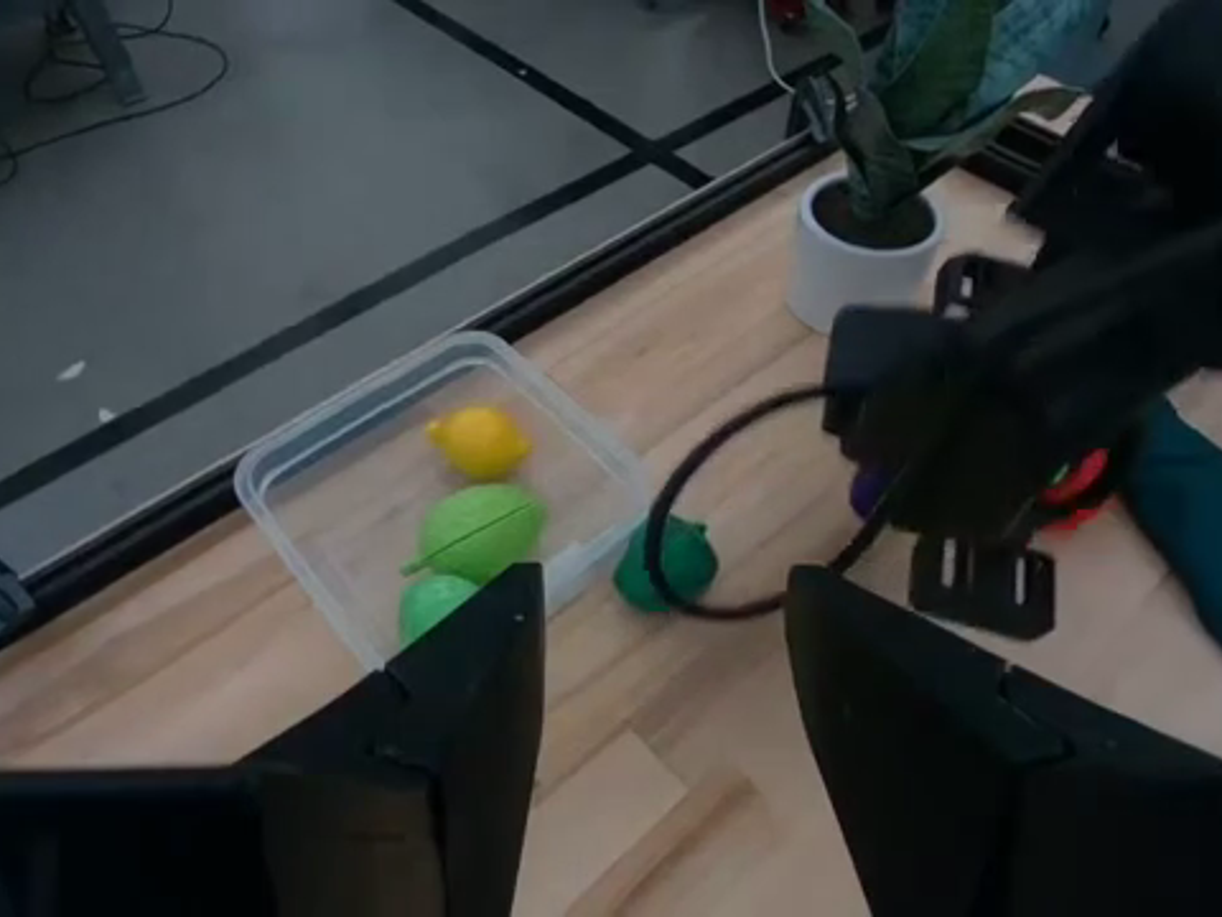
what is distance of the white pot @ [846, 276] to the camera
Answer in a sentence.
The range from the camera to the white pot @ [846, 276] is 54 centimeters.
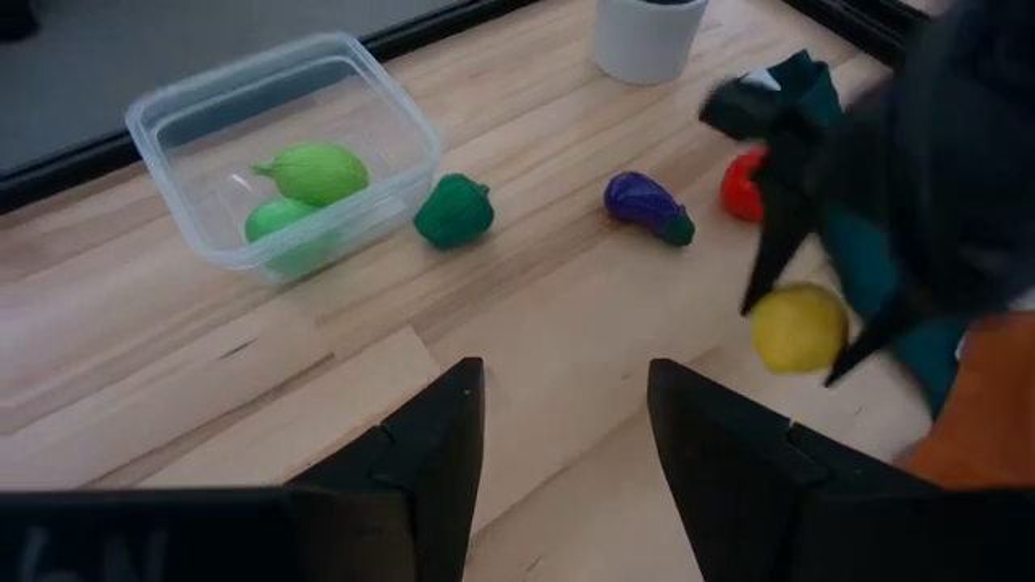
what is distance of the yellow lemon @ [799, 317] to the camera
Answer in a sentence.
The range from the camera to the yellow lemon @ [799, 317] is 24 centimeters.
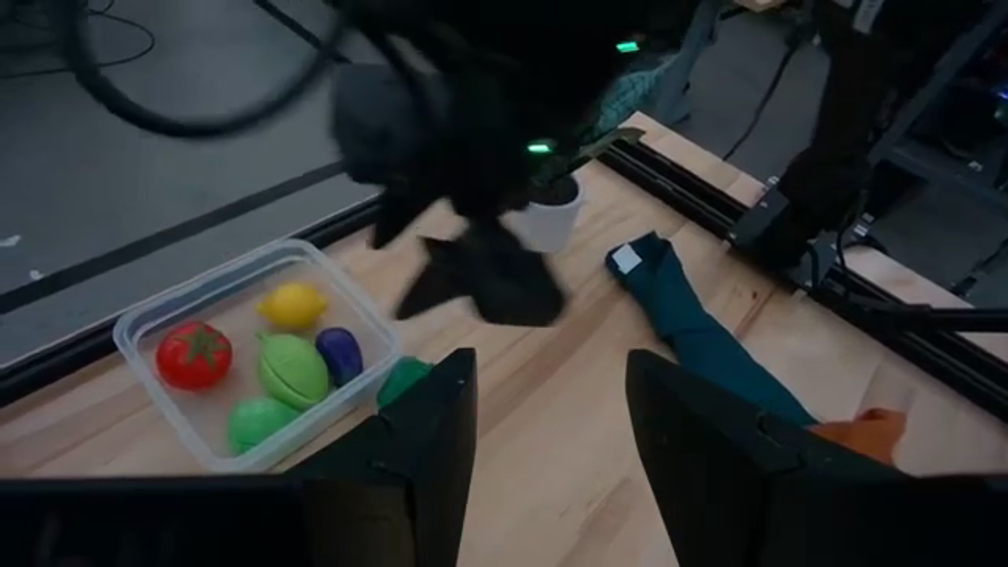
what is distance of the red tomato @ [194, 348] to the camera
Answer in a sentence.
The range from the camera to the red tomato @ [194, 348] is 41 centimeters.
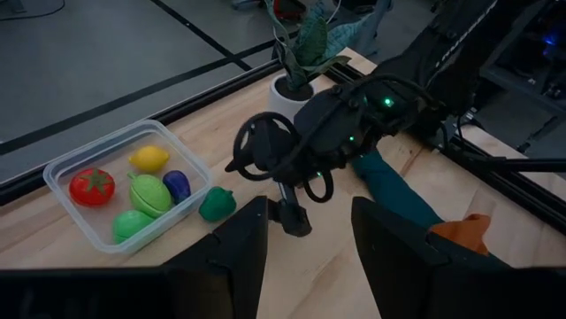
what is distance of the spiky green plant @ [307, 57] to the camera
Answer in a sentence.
The range from the camera to the spiky green plant @ [307, 57] is 50 centimeters.
